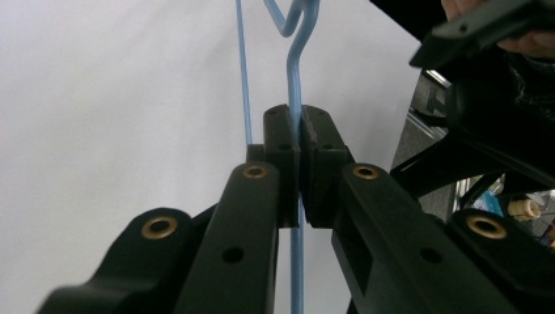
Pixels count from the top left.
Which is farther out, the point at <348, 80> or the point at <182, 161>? The point at <348, 80>.
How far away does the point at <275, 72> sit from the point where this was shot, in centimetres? About 33.1 centimeters.
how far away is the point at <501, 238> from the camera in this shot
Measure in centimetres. About 6.1 centimeters.
